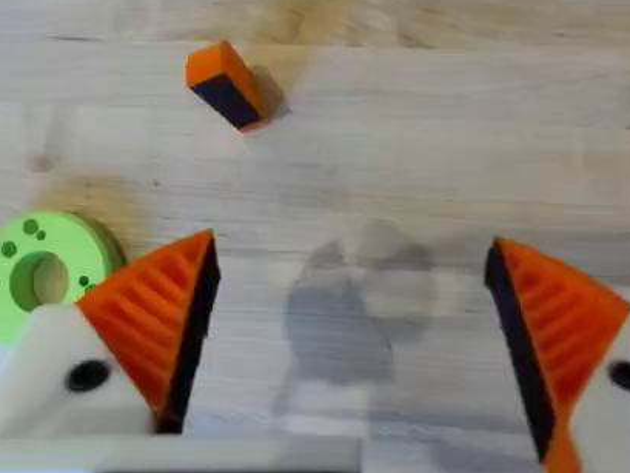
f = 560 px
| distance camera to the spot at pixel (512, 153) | 32.9 cm |
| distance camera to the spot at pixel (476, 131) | 33.4 cm |
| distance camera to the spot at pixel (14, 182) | 37.9 cm |
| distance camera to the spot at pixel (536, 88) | 33.0 cm |
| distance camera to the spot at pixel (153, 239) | 36.1 cm |
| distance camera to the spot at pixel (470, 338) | 32.5 cm |
